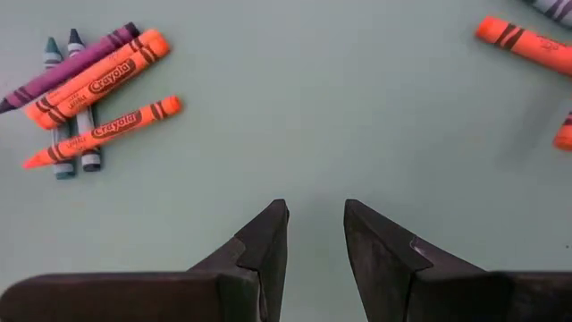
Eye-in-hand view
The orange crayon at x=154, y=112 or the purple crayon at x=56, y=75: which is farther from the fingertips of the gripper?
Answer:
purple crayon
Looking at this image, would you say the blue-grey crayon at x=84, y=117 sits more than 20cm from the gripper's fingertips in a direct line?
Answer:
No
